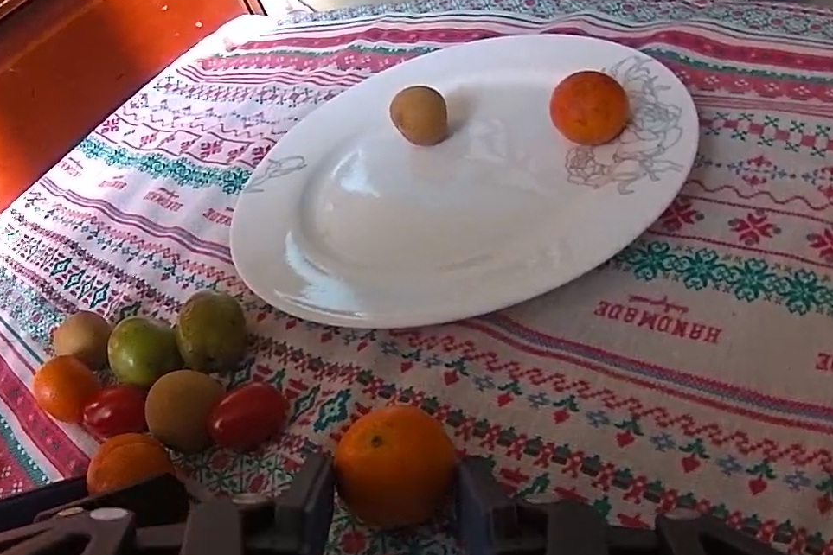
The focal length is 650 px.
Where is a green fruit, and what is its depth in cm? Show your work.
Pixel: (214, 336)
Edge pixels: (176, 331), (246, 331)
Apparent size = 246 - 176 = 70 px
True size ≈ 2.6 cm
Distance = focal length * true size / apparent size = 650 * 2.6 / 70 = 24.1 cm
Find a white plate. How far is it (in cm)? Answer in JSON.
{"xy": [357, 227], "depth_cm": 25.8}
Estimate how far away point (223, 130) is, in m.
0.386
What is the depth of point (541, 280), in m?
0.190
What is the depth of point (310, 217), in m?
0.274
